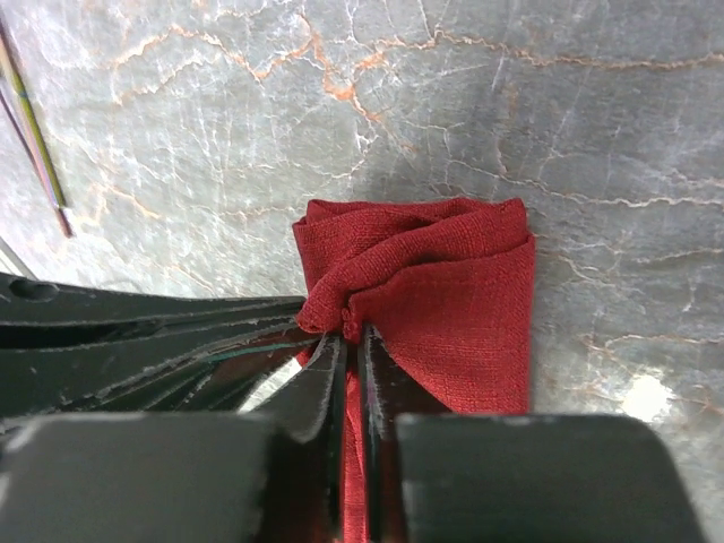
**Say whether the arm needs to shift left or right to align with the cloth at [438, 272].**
right

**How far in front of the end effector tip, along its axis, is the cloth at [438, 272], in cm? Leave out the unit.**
0.8

